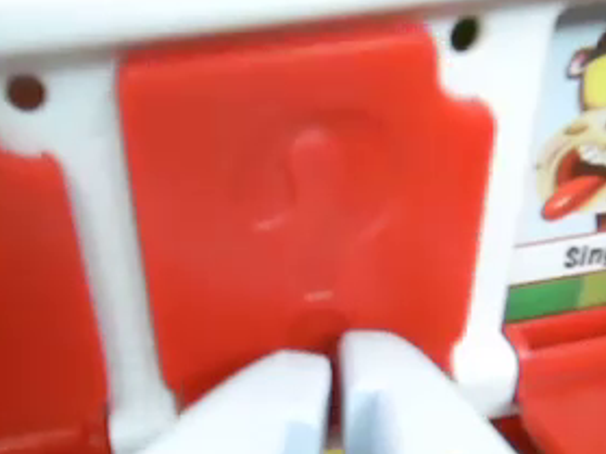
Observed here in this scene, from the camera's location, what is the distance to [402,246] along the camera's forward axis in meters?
0.062

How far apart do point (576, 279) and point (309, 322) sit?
31 millimetres

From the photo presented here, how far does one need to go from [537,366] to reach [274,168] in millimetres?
34

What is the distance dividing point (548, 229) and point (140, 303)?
4.0cm

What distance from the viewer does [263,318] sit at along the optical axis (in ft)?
0.203

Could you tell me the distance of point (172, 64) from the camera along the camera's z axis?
51 millimetres

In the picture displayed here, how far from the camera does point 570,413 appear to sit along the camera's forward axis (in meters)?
0.067

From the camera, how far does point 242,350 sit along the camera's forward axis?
0.207 feet

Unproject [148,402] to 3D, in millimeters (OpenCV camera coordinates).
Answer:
(-14, 16, 64)

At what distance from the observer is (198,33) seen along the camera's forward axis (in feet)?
0.165

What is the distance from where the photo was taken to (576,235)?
2.98 inches

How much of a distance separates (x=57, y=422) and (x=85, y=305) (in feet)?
0.039

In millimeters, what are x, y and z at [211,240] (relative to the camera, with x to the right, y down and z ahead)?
(-7, 1, 57)

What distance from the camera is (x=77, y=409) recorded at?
62 mm

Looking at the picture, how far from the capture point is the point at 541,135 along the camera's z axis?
69mm

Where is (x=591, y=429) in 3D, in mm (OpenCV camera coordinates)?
(25, 18, 66)
